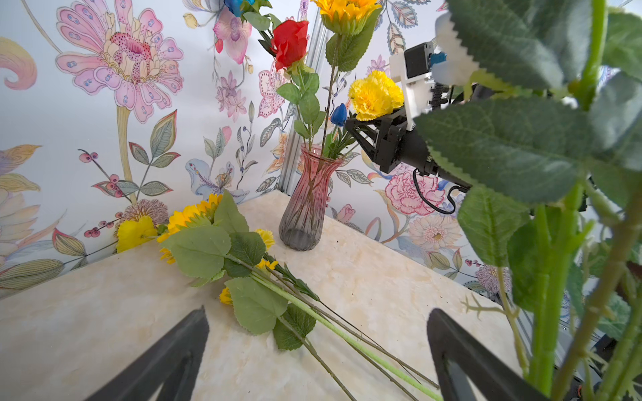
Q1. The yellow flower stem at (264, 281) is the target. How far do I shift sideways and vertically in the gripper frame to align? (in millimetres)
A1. left: 81, down: 173

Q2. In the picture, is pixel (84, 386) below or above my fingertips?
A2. below

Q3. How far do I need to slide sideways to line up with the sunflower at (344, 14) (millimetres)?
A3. right: 32

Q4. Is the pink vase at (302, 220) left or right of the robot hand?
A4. left

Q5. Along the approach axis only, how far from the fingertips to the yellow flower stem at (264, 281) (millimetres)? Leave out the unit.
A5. 184

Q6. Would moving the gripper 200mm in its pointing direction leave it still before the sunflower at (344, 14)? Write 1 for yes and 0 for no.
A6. 1

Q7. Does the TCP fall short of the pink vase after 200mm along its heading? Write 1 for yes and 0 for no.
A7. 1

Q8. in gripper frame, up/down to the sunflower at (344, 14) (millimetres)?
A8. up: 148

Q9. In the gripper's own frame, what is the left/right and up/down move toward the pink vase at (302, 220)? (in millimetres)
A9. left: 36, down: 186

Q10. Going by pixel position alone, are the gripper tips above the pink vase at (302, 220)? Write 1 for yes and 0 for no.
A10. 0

